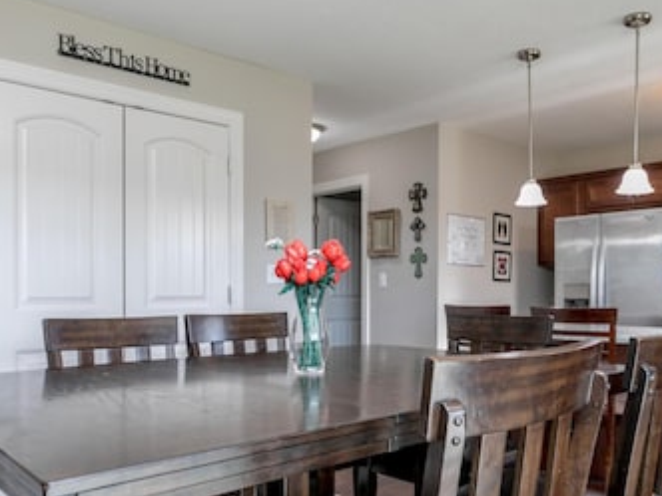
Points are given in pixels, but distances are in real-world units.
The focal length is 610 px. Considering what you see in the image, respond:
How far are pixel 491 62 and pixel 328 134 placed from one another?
6.11 feet

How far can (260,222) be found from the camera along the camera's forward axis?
3747 mm

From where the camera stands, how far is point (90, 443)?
0.96 metres

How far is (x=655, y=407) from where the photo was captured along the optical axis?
1186 millimetres

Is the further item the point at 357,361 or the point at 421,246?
the point at 421,246

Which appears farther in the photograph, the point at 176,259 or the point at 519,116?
the point at 519,116

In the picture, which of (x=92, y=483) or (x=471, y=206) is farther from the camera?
(x=471, y=206)

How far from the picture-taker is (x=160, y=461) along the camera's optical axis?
2.81 ft

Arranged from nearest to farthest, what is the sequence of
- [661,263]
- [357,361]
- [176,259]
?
1. [357,361]
2. [176,259]
3. [661,263]

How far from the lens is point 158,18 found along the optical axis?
10.5 feet

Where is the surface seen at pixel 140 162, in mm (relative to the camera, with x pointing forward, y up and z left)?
(3323, 434, 983)

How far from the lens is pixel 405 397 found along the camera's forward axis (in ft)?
4.33

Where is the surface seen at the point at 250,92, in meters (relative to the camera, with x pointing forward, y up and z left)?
(3.76, 0.90, 0.47)

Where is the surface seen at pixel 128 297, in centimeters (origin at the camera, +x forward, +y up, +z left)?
(322, -27, 104)

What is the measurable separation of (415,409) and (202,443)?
1.48 feet

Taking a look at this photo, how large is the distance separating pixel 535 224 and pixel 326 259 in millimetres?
4167

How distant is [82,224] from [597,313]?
2546 millimetres

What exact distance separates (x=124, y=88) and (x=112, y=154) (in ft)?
1.14

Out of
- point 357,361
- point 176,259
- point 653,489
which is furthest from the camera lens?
point 176,259

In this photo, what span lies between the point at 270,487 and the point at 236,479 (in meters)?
0.45

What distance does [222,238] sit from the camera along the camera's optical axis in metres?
3.58

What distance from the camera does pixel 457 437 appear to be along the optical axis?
755mm

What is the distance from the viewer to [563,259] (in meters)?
4.96
